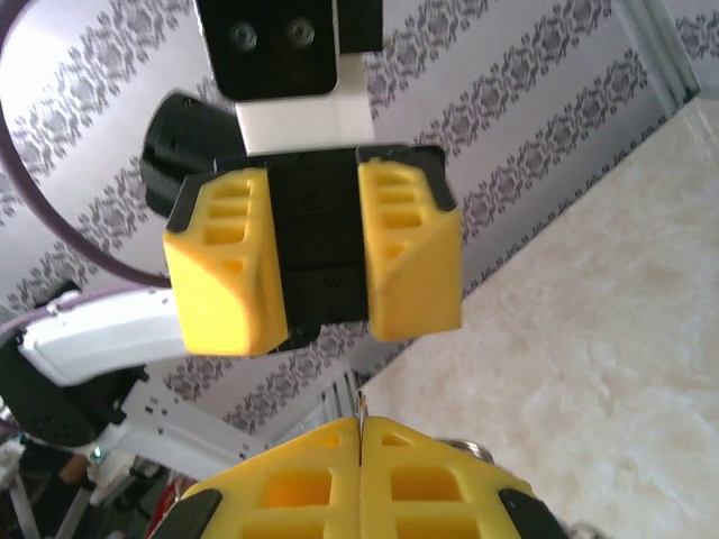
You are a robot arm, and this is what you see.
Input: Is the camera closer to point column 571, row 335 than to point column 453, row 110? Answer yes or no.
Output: Yes.
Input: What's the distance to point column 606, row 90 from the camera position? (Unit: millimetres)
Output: 711
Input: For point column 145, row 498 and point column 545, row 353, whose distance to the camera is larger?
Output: point column 145, row 498
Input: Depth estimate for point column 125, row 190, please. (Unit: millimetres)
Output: 649
